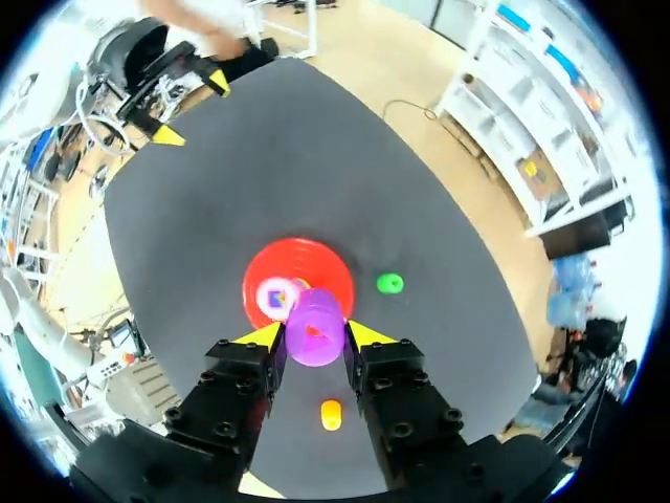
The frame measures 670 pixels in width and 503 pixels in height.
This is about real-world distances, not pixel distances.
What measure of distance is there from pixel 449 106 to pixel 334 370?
1.649 metres

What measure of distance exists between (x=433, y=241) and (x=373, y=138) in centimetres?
22.8

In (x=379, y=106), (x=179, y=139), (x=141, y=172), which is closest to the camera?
(x=179, y=139)

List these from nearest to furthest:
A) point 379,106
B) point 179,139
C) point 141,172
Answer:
point 179,139 < point 141,172 < point 379,106

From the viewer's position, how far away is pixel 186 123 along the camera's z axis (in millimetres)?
408

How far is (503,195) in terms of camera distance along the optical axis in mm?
1125

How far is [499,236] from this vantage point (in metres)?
1.085

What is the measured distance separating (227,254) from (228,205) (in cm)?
8.7

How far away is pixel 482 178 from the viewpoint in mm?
1151

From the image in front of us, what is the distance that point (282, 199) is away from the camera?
370mm

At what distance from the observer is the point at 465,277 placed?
13.58 inches

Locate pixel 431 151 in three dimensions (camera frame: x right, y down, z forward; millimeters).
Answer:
(698, -596, 1200)

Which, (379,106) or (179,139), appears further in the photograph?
(379,106)

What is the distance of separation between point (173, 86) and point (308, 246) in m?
2.003

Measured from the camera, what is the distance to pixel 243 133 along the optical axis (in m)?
0.397

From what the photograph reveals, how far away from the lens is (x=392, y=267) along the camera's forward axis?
0.349 metres

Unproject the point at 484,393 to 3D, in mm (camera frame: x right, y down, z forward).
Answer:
(346, 318, 294)

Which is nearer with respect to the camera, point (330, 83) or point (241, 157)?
point (241, 157)

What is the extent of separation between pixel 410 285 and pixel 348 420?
26.6 centimetres

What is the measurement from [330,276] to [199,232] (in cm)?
24.8

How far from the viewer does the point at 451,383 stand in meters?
0.306

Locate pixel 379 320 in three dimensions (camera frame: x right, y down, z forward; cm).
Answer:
(9.2, 12.1, 33.4)

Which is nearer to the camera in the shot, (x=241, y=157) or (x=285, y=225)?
(x=285, y=225)
